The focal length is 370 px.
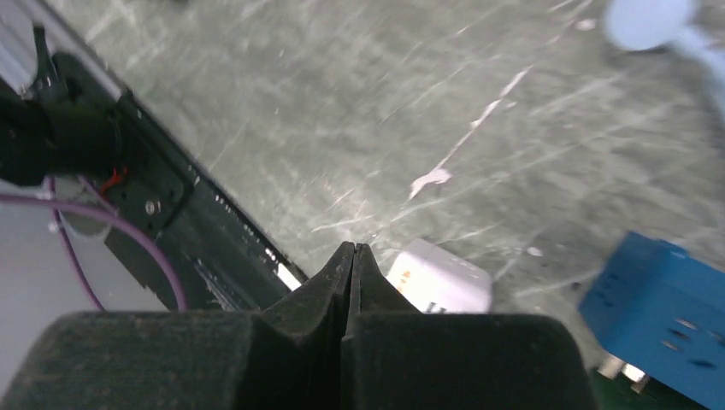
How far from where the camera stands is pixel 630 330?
17.6 centimetres

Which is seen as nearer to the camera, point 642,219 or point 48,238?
point 642,219

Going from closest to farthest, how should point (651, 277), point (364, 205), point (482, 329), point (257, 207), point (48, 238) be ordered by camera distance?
point (482, 329) < point (651, 277) < point (364, 205) < point (257, 207) < point (48, 238)

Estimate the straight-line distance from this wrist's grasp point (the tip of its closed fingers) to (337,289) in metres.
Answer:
0.06

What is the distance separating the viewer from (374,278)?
0.334ft

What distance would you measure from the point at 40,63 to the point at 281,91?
10.29 inches

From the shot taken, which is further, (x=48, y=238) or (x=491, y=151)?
(x=48, y=238)

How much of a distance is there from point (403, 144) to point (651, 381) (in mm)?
208

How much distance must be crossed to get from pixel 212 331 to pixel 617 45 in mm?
267

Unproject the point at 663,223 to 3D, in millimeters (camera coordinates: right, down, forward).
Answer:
(175, 12, 218)

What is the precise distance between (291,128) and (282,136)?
10 mm

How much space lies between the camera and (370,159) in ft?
0.89

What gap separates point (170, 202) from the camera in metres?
0.32

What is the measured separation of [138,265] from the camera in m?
0.35

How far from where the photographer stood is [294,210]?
295mm

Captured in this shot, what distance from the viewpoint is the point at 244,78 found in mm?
298

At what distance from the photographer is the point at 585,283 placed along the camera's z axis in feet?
0.77

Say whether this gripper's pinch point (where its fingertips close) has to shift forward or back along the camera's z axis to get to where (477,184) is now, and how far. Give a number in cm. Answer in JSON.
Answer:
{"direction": "forward", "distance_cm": 10.0}

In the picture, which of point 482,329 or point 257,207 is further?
point 257,207

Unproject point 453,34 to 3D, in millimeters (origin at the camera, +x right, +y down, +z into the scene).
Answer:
(56, -112, 246)

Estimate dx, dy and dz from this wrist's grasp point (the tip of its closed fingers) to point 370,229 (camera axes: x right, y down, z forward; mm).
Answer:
(7, 1, 127)

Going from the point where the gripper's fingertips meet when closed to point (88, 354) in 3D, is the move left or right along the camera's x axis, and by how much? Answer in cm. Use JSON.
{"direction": "left", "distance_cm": 1.8}

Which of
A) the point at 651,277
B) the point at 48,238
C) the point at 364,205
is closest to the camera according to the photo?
the point at 651,277

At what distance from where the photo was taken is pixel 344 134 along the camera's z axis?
27.6 centimetres

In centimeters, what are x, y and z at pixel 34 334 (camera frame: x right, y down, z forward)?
(-37.5, 14.7, 41.1)

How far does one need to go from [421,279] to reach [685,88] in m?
0.19

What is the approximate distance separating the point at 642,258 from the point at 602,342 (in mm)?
48
